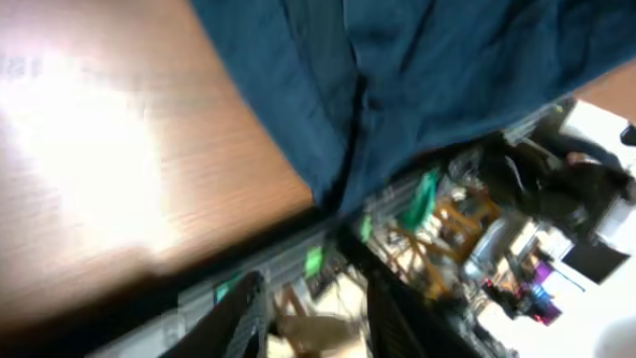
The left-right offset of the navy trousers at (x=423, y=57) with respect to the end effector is 8cm right.
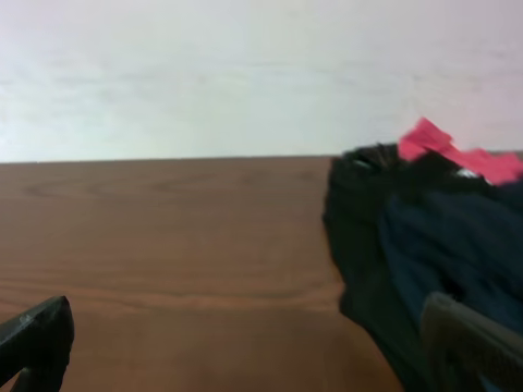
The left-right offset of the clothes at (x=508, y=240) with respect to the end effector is 26cm right.
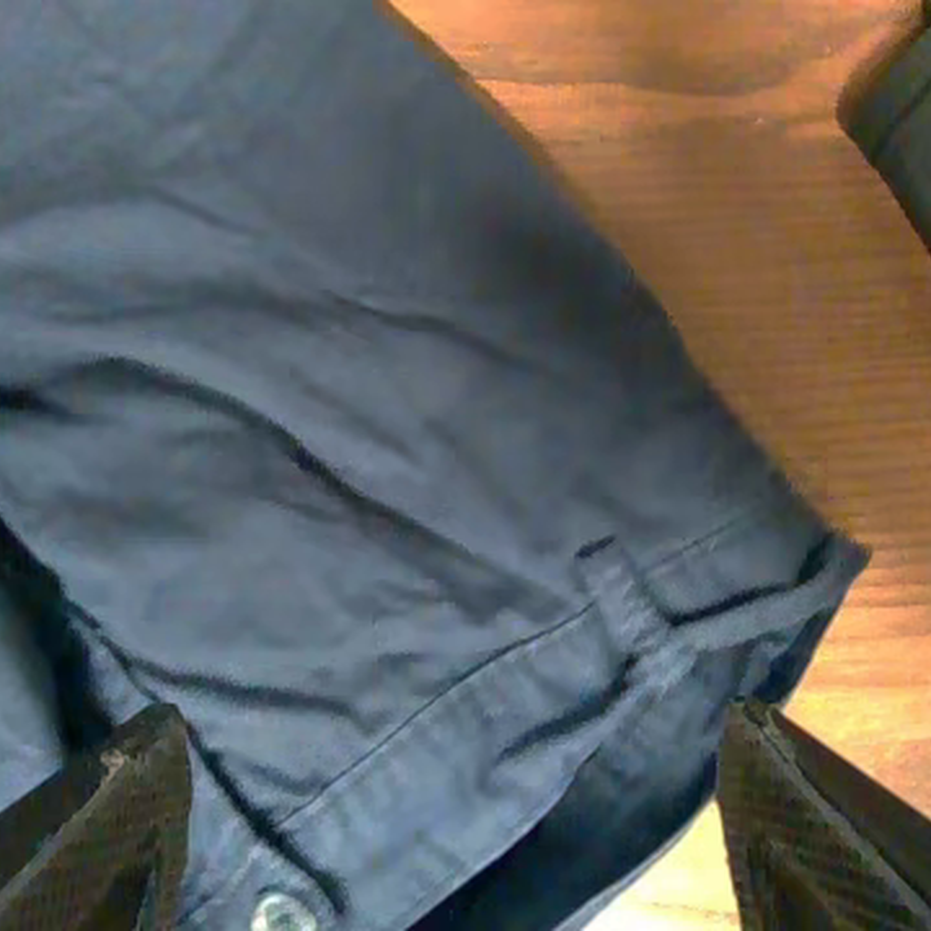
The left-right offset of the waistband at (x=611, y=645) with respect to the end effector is 4cm right.
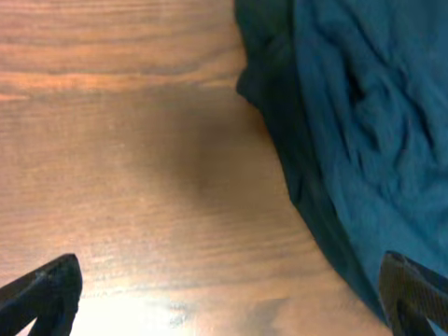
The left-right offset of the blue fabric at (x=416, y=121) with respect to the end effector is 15cm right.
